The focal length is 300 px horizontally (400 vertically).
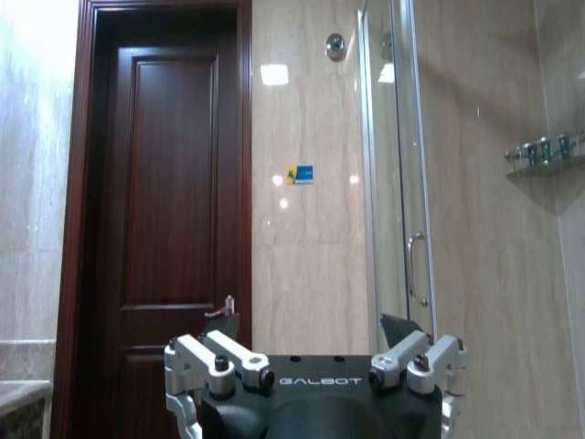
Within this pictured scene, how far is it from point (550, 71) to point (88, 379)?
7.325ft

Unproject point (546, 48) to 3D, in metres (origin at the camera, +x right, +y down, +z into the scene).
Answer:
(1.123, -0.590, 1.326)

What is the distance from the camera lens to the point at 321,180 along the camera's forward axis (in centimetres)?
129.9

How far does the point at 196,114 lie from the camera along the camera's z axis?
142.9 cm

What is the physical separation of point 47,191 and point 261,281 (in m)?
0.985

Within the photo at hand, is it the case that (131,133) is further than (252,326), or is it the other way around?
(131,133)

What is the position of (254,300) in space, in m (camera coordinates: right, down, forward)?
(-0.170, 0.237, 1.225)

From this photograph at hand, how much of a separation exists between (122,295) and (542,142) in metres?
1.847

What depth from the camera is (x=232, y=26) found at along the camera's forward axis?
149.4 cm

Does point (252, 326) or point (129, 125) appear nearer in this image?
point (252, 326)

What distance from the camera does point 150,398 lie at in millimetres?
1249

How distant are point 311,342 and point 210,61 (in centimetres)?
110.8

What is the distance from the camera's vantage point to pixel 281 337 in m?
1.203

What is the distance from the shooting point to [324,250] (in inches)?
49.44

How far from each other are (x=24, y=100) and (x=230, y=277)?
112.1 centimetres

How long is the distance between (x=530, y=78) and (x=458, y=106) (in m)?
0.354

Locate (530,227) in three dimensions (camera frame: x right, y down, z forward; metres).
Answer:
(1.016, 0.012, 1.274)

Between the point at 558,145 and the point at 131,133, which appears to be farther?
the point at 131,133

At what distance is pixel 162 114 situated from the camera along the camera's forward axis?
1.429m

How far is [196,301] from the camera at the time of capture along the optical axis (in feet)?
4.301

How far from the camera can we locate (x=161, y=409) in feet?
4.054
